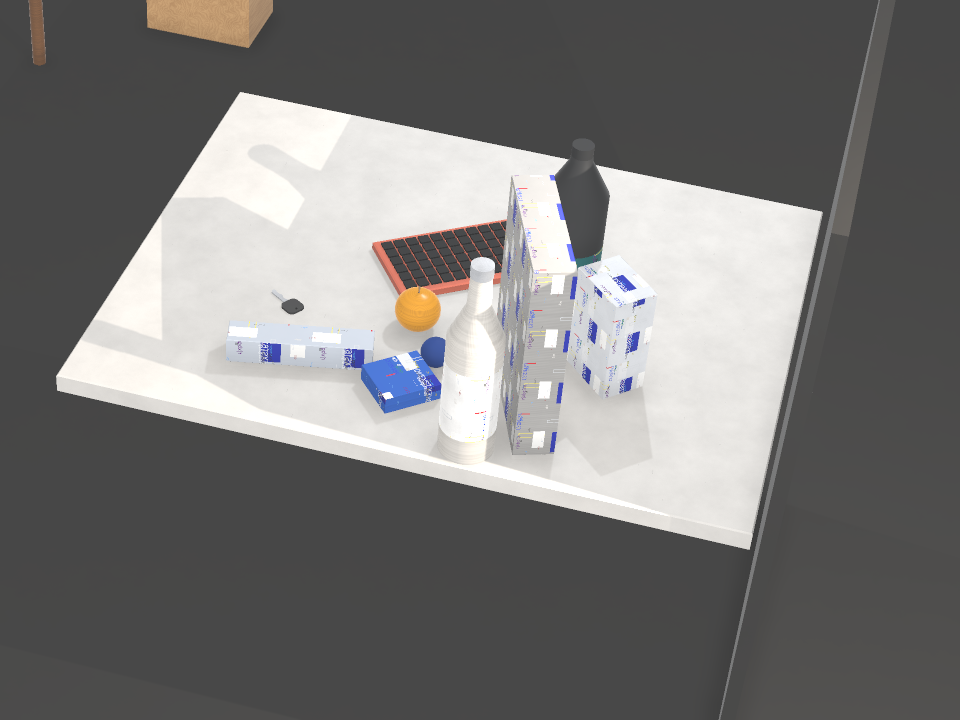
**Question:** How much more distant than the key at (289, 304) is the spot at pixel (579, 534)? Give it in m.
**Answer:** 0.58

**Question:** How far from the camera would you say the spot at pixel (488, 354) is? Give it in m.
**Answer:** 2.61

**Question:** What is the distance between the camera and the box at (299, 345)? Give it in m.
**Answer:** 2.83

